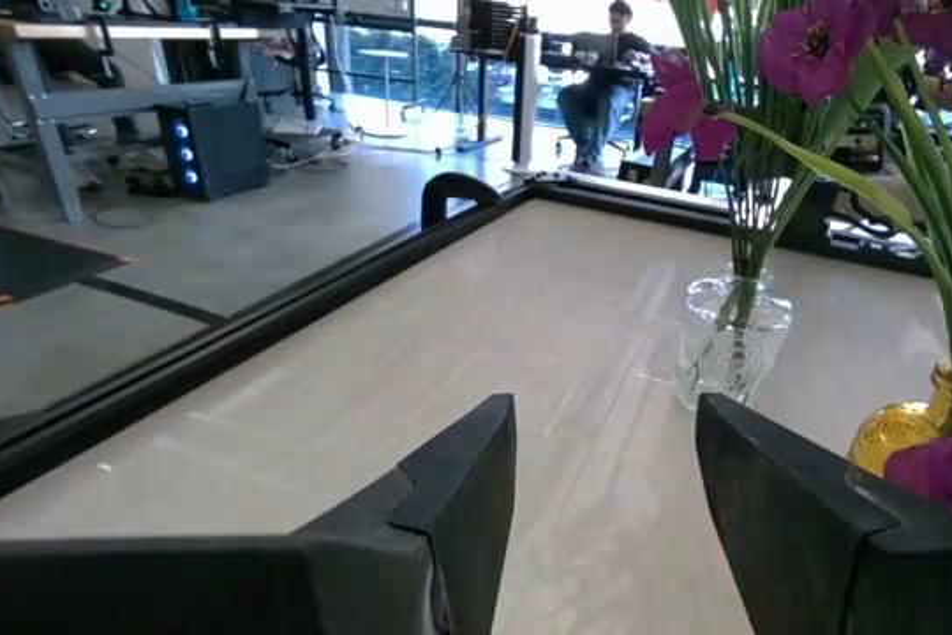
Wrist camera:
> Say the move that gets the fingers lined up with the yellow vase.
right by 135 millimetres, then down by 66 millimetres
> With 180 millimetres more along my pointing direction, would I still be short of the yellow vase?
no
